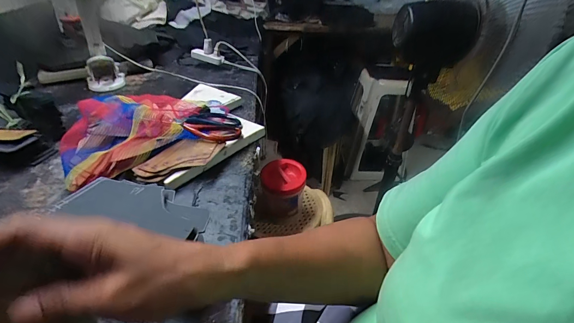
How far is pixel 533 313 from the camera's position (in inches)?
5.54

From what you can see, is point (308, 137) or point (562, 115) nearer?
point (562, 115)

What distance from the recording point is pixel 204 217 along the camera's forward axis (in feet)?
1.050

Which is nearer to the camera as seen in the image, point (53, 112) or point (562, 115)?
point (562, 115)

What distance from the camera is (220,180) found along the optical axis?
1.612ft

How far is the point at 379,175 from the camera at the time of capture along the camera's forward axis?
1733 millimetres

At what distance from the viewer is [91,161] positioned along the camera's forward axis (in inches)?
18.11

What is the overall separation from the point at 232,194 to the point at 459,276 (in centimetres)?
34.4

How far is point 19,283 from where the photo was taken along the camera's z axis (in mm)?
175

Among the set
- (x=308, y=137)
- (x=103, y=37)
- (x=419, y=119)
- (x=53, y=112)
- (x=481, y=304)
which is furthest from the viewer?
(x=419, y=119)

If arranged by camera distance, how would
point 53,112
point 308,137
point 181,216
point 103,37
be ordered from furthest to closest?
point 308,137 > point 103,37 > point 53,112 > point 181,216

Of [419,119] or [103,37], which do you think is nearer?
[103,37]

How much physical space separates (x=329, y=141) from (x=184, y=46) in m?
0.786

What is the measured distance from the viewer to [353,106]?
65.41 inches

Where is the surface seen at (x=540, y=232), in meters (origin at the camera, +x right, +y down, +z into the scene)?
(0.130, 0.037, 0.156)

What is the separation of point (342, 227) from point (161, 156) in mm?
318

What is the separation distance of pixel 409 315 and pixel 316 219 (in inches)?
27.24

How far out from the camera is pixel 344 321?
0.344 metres

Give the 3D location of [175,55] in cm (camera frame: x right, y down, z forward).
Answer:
(-35.1, -33.4, 95.6)

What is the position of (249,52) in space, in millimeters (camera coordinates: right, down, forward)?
(-129, -371, 1036)

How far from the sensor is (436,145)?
212.1 centimetres

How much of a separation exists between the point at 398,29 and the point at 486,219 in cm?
68.3

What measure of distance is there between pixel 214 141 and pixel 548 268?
1.513 ft
